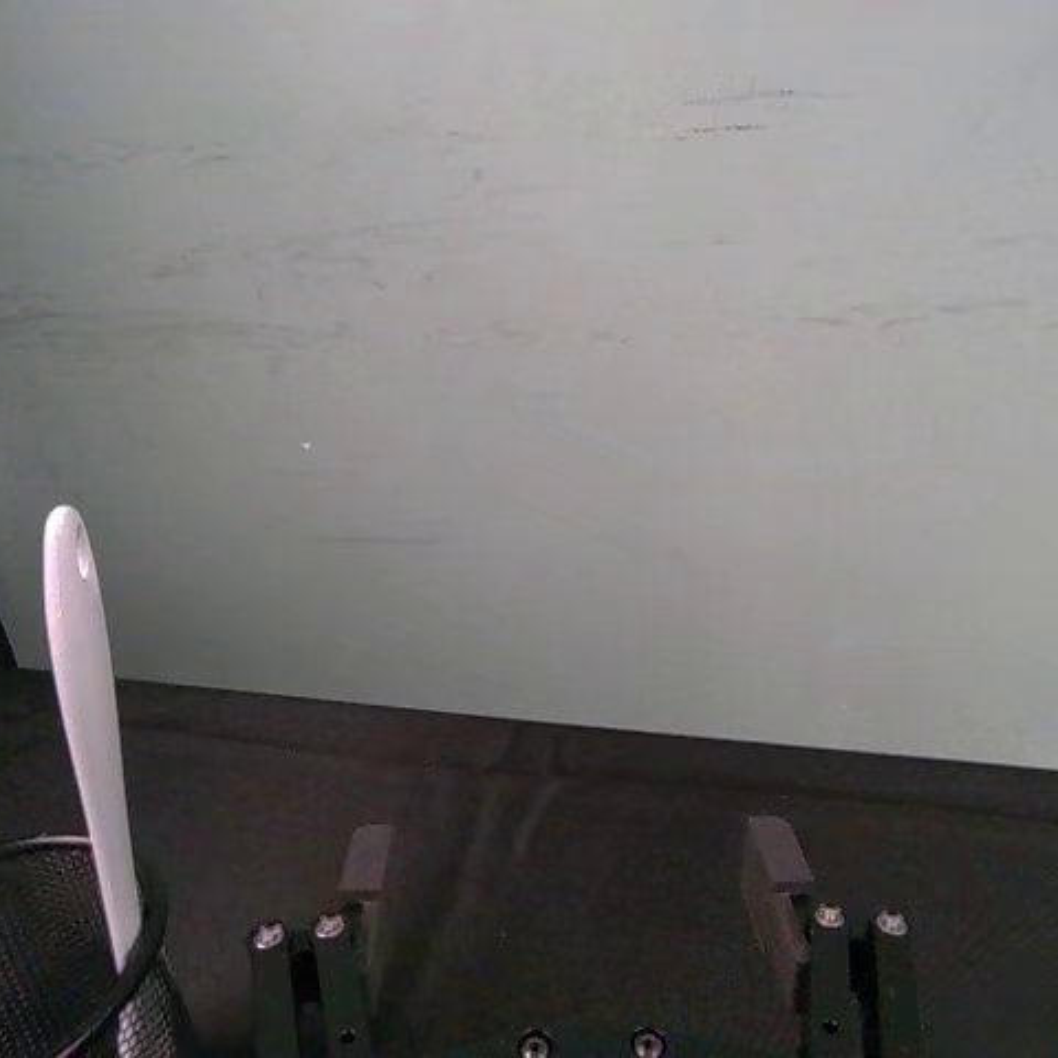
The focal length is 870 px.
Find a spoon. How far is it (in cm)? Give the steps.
Location: (93, 728)
Endpoints: (66, 742), (121, 734)
Apparent span = sqrt((121 - 66)^2 + (742 - 734)^2) = 56 px
Real span ≈ 1.2 cm
Distance from the camera = focal length * real span / apparent span = 870 * 1.2 / 56 = 18.6 cm
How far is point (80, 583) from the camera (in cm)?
18.2
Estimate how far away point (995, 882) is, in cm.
33.0
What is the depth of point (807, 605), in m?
0.72
